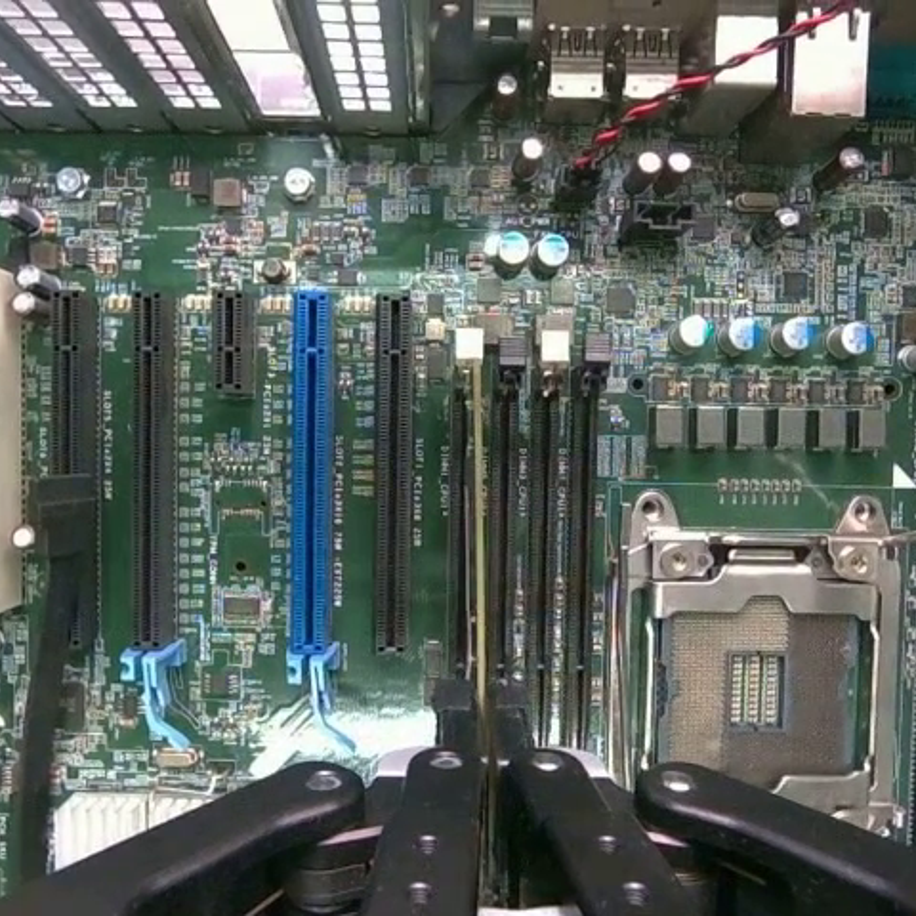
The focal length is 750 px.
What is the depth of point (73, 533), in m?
0.175
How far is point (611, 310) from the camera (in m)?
0.194
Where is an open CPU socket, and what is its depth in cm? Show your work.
Pixel: (758, 668)
Opposite edges: (636, 659), (898, 662)
Size in the image = √((898 − 636)² + (662 − 659)²) = 262 px
Physical size ≈ 7.0 cm
Depth = focal length × physical size / size in the image = 750 × 7.0 / 262 = 20.0 cm
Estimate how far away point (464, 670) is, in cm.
19.5
